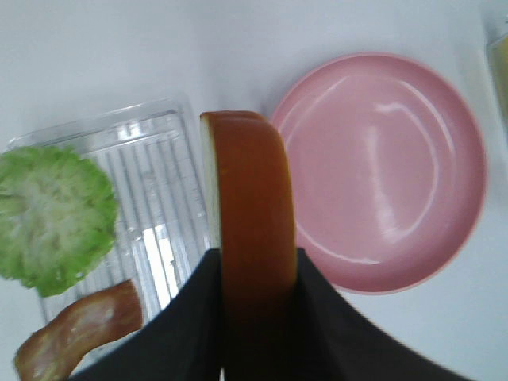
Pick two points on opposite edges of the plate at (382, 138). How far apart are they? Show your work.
Actual size ≈ 20.9 cm
Edge pixels: (361, 53), (409, 286)
Apparent size = sqrt((409 - 361)^2 + (286 - 53)^2) = 238 px
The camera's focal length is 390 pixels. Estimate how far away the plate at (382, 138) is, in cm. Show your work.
Distance = focal length * actual size / apparent size = 390 * 20.9 / 238 = 34.2 cm
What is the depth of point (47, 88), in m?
0.344
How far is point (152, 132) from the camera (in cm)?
35.2
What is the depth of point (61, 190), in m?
0.315
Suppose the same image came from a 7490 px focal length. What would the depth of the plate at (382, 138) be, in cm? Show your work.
Distance = focal length * actual size / apparent size = 7490 * 20.9 / 238 = 657.7 cm
